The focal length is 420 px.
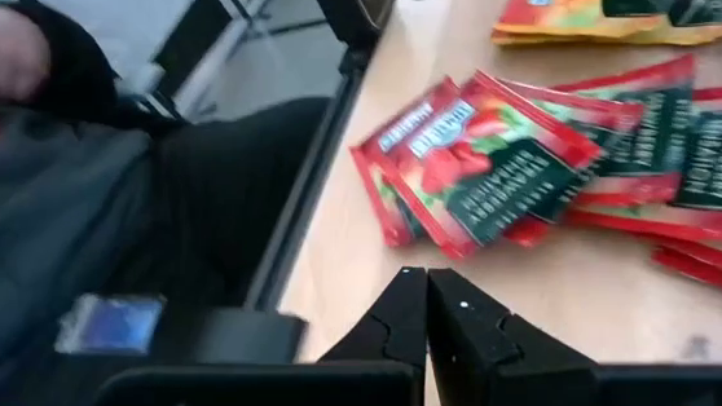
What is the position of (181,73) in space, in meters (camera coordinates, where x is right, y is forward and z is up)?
(-0.866, 2.090, 0.630)

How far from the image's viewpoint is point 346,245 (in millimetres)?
196

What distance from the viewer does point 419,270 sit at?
0.329 feet

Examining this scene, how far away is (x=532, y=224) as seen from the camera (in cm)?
14.6

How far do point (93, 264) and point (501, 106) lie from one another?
503 mm

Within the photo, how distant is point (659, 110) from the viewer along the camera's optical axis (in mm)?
146

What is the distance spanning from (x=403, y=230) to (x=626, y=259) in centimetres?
8.4

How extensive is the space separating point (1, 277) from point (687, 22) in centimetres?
60.2

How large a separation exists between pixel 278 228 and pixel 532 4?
172 millimetres

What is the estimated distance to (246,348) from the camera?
0.574ft

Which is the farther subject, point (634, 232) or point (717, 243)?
point (634, 232)

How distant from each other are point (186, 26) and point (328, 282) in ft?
7.506

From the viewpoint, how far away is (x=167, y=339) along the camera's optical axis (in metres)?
0.477

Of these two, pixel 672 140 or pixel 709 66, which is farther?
pixel 709 66

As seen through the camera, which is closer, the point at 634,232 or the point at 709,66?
the point at 634,232

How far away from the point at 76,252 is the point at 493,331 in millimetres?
538

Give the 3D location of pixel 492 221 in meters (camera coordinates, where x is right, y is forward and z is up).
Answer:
(0.048, 0.150, -0.007)

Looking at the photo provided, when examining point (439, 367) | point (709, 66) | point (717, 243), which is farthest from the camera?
point (709, 66)

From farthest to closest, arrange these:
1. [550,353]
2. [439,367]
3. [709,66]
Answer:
[709,66]
[439,367]
[550,353]

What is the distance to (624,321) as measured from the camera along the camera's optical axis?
0.427ft

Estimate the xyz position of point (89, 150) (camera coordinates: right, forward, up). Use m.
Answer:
(-0.315, 0.506, 0.061)

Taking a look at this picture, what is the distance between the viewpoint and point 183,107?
2094mm

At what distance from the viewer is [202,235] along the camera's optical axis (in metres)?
0.539
